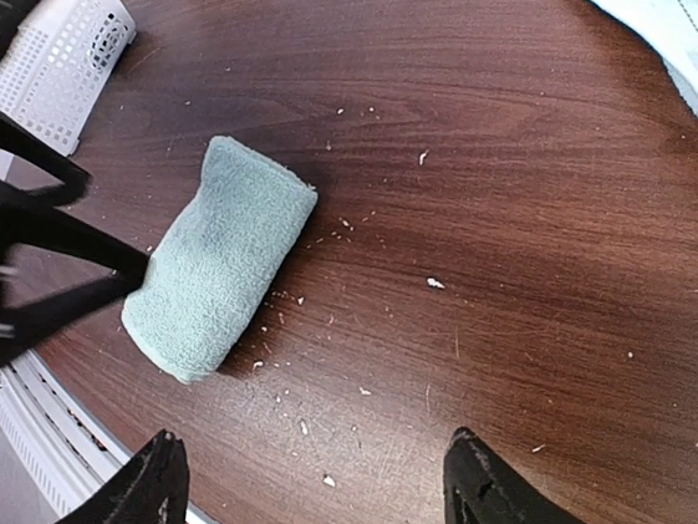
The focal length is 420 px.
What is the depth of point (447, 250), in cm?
20.0
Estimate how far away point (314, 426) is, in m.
0.208
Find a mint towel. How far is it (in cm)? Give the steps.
Position in the image: (215, 263)
Edge pixels: (160, 366), (269, 160)
Apparent size = √((269 - 160)² + (366 - 160)²) = 233 px
True size ≈ 12.9 cm
Depth = focal length · true size / apparent size = 420 · 12.9 / 233 = 23.3 cm
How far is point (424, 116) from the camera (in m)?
0.227
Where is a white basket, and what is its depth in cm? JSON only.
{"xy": [66, 50], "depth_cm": 38.3}
